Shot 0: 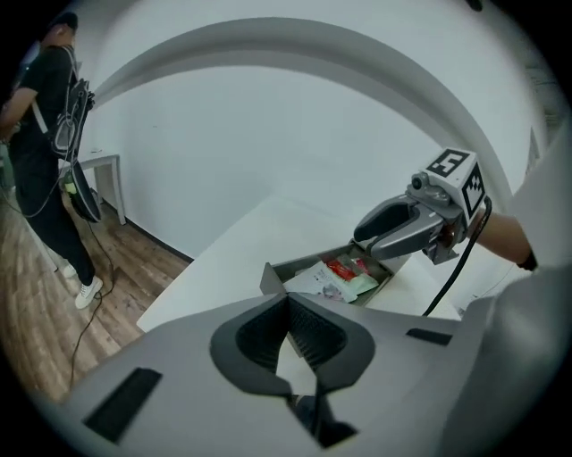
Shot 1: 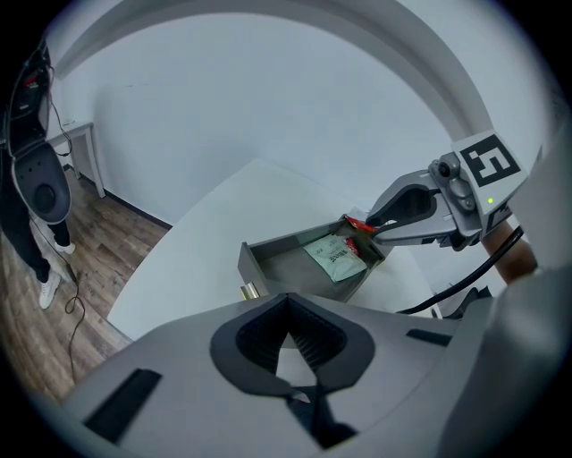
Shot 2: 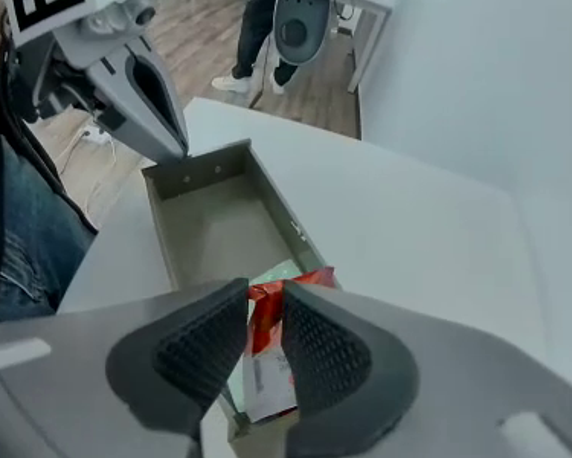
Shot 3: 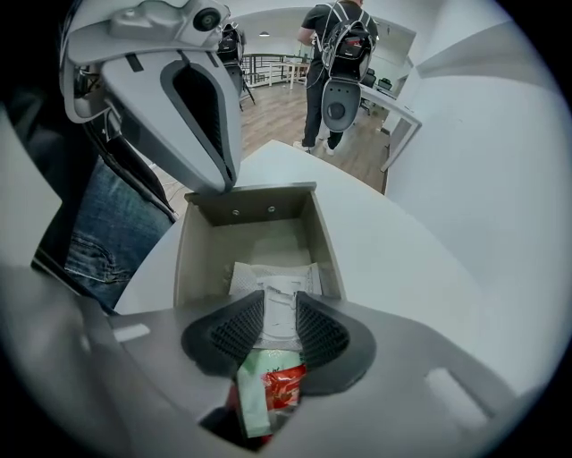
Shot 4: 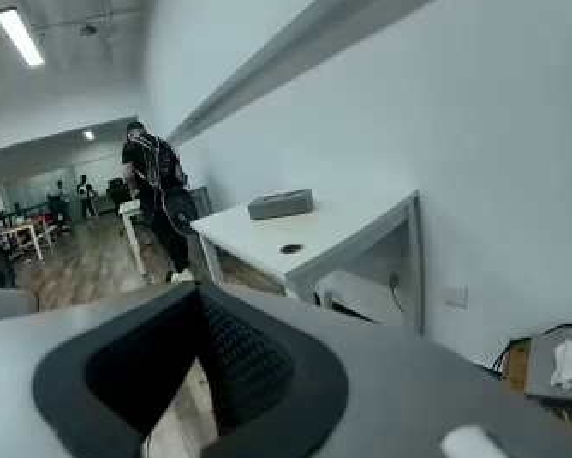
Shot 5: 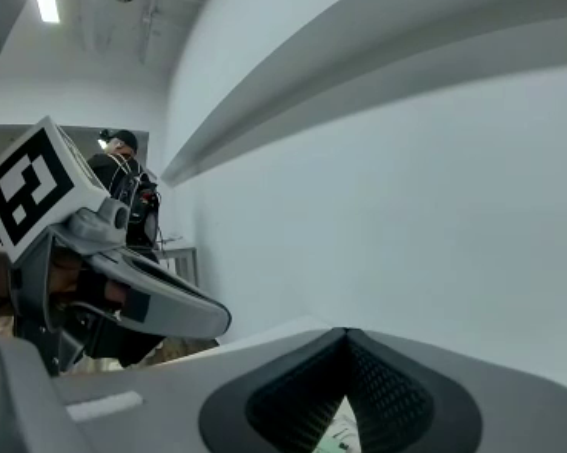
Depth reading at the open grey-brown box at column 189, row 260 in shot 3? Around 8.7 centimeters
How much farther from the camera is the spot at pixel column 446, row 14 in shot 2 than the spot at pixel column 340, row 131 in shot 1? 9.3 centimeters
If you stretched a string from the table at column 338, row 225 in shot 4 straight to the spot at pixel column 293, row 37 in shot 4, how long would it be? Around 85.0 centimeters
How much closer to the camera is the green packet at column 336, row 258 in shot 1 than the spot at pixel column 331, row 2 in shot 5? 10.9 centimeters
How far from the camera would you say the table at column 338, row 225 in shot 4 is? Around 84.7 centimeters
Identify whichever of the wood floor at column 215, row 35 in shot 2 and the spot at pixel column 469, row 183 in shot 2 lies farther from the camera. The wood floor at column 215, row 35 in shot 2
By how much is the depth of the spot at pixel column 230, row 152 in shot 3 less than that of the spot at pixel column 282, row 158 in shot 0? 46.4 centimeters
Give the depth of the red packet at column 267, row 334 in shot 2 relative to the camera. Around 12.6 centimeters
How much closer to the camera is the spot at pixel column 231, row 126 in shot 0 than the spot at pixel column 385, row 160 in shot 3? 100.0 centimeters
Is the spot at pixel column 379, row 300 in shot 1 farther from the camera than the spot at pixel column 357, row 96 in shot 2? Nope
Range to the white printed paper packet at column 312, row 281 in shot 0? Around 21.6 centimeters
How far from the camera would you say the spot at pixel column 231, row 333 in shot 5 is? Around 140.8 centimeters
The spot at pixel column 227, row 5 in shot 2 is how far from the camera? Around 227.4 centimeters
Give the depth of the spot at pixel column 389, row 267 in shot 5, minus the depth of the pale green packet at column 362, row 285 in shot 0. 22.7 centimeters
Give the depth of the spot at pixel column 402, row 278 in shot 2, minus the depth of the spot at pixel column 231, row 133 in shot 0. -27.7 centimeters
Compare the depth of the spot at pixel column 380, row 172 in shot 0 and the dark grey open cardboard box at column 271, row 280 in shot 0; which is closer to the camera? The dark grey open cardboard box at column 271, row 280 in shot 0
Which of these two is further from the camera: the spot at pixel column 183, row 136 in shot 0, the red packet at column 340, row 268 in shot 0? The spot at pixel column 183, row 136 in shot 0
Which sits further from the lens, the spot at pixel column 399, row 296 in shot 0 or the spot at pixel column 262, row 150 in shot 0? The spot at pixel column 262, row 150 in shot 0
